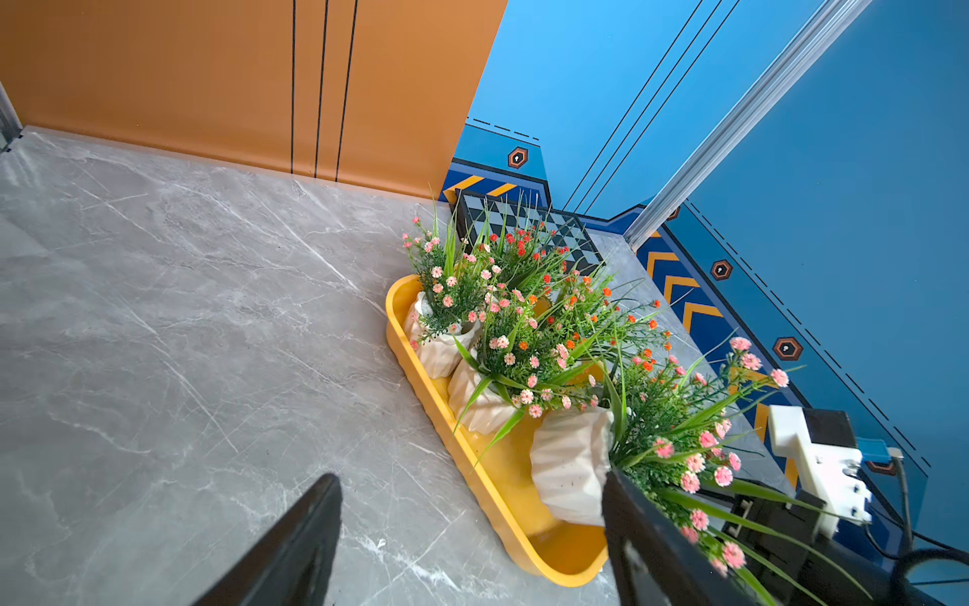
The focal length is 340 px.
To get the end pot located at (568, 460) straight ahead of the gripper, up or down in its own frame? Move the gripper down.
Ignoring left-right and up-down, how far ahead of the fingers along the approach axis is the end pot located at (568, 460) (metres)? 0.151 metres ahead.
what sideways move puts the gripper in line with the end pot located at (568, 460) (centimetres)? About 8.6 centimetres right.
